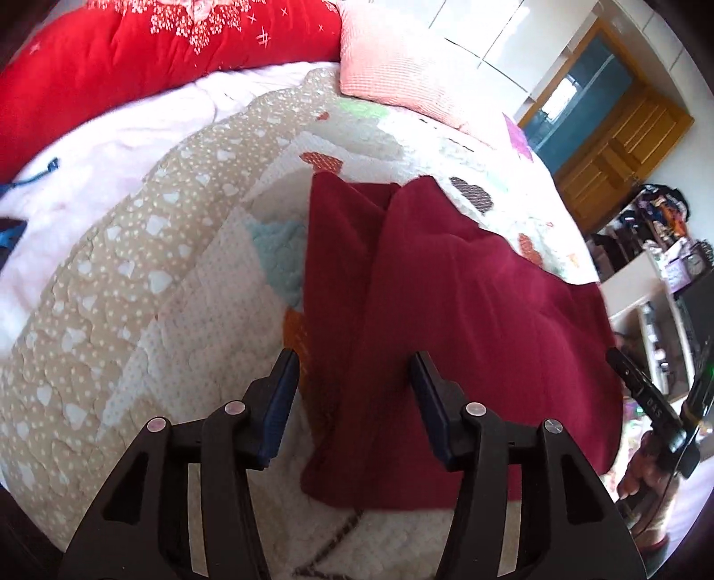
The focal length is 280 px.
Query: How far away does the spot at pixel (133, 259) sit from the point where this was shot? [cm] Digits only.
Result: 13.1
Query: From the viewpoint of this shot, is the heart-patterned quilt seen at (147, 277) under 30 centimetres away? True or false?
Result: true
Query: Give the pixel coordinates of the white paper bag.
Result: not in the image
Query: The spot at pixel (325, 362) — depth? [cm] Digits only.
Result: 14.5
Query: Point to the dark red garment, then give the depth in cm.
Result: (446, 321), 15.1 centimetres
